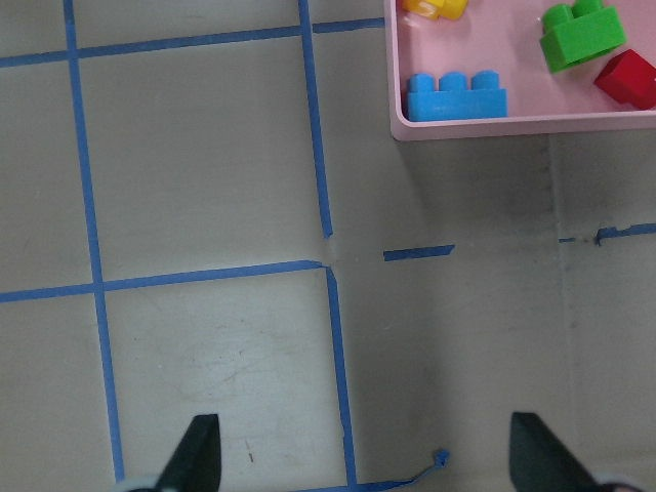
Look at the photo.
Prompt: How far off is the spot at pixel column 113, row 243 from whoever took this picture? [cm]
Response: ~48.8 centimeters

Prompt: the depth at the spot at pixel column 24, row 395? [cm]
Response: ~49.1 centimeters

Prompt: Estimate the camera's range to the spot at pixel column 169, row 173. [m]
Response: ~0.487 meters

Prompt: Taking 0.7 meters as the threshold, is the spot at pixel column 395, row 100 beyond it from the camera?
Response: No

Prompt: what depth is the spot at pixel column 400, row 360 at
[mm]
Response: ~492 millimeters

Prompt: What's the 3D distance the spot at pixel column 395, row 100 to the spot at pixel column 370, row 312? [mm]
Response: ~212 millimeters

